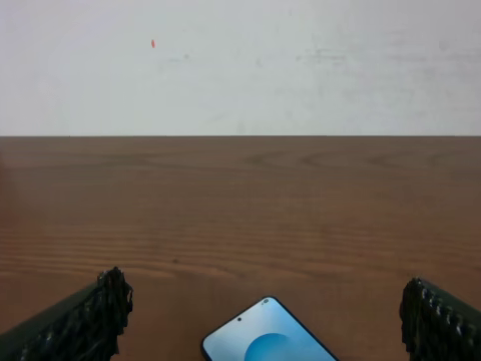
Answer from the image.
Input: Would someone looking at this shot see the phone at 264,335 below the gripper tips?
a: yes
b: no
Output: a
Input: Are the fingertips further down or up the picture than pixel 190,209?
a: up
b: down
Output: b
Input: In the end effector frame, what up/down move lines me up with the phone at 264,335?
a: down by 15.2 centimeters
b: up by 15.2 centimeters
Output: a
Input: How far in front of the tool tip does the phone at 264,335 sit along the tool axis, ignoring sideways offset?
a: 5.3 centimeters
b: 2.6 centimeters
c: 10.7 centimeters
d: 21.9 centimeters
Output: c
